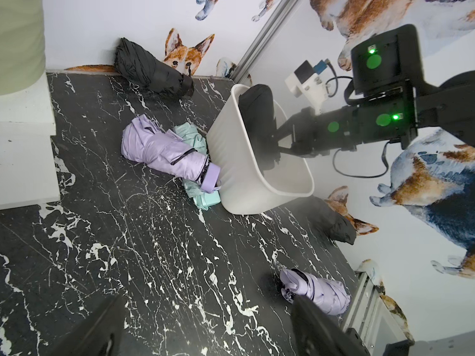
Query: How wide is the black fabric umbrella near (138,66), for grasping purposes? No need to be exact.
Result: For the black fabric umbrella near (138,66), the width is 6 cm.
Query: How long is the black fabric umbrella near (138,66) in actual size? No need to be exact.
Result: Based on the photo, the length of the black fabric umbrella near (138,66) is estimated at 17 cm.
